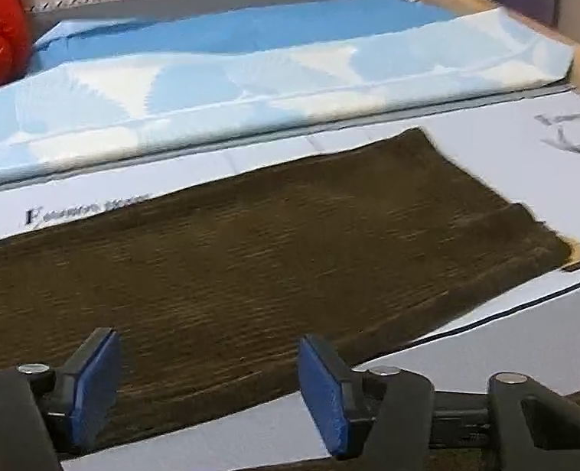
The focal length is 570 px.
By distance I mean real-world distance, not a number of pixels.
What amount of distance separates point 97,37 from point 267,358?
2.551 feet

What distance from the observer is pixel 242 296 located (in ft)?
1.38

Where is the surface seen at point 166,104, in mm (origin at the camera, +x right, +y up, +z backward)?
(-157, 168, -710)

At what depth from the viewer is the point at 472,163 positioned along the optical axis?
593mm

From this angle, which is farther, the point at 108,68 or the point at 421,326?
the point at 108,68

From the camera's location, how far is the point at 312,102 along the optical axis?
698 millimetres

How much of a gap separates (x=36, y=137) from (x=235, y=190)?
289 millimetres

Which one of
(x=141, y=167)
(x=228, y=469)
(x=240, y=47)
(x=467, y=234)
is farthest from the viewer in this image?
(x=240, y=47)

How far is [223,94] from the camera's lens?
73.0 cm

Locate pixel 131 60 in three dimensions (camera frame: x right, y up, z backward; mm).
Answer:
(-229, 259, -795)

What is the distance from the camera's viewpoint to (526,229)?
0.49m

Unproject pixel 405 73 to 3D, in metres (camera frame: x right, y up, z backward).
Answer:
(0.170, 0.229, -0.789)

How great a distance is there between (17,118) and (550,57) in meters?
0.77

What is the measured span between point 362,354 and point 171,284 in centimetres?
15.6

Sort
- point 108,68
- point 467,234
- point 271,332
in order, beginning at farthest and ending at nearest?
point 108,68, point 467,234, point 271,332

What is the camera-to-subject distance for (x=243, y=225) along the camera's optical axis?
1.618 ft

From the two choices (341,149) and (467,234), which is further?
(341,149)

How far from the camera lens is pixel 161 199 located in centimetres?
51.6

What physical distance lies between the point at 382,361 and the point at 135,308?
0.592 feet

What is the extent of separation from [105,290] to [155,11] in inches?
32.62

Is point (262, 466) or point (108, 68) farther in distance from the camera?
point (108, 68)

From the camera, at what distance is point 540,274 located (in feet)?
1.47

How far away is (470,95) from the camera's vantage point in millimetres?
727
